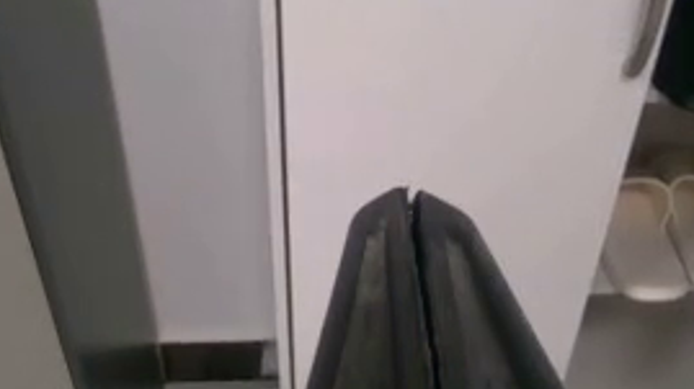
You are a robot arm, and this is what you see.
Checking the point at (483,204) against the point at (535,1), the one with less depth is the point at (535,1).
The distance from the camera to the point at (666,99) is 64.6 cm.
Between the point at (677,364) and the point at (468,86), the one lying at greater depth is the point at (677,364).
